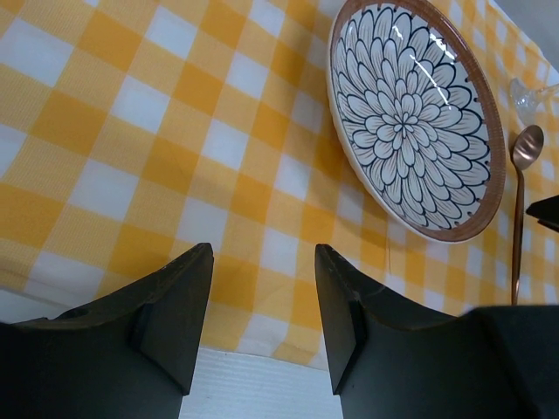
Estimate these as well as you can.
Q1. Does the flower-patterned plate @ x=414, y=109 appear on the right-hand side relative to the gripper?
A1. yes

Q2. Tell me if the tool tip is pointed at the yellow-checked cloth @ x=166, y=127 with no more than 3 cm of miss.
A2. no

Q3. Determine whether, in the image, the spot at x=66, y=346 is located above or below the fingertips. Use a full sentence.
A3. The spot at x=66, y=346 appears below the fingertips in the image.

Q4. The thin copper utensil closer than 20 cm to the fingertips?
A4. no

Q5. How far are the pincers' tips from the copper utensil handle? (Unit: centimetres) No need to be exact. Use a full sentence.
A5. The separation between the fingertips and the copper utensil handle measures 35 cm.

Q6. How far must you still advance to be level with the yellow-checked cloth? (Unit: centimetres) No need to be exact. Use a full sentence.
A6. Along the tool axis, the yellow-checked cloth sits beyond the tool tip by 7 cm.

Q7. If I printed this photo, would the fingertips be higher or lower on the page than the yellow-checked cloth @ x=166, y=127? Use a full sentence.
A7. In the photo, the fingertips appear lower than the yellow-checked cloth @ x=166, y=127.

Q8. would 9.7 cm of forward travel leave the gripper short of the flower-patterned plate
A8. yes

